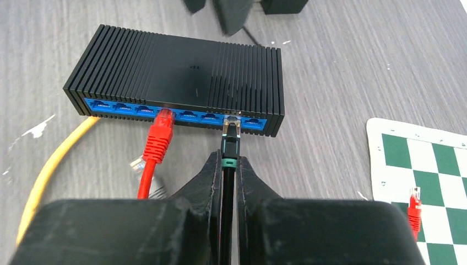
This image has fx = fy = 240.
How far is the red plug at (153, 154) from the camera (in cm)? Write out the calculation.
Actual size ≈ 1.2 cm
Edges: (144, 151), (163, 157)
Apparent size = sqrt((163 - 144)^2 + (157 - 151)^2) = 20 px
Depth = focal length * actual size / apparent size = 240 * 1.2 / 20 = 14.4 cm
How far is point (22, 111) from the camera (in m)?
0.17
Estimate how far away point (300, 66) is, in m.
0.26
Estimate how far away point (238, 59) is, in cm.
17.2
